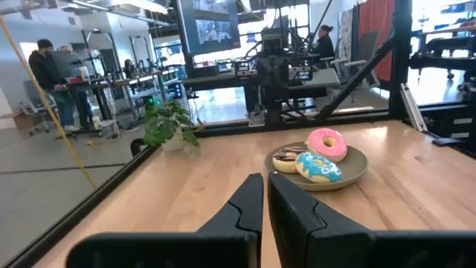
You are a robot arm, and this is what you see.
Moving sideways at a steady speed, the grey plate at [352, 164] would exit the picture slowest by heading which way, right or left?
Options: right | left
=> left
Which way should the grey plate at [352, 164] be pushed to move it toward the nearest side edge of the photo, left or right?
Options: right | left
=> right
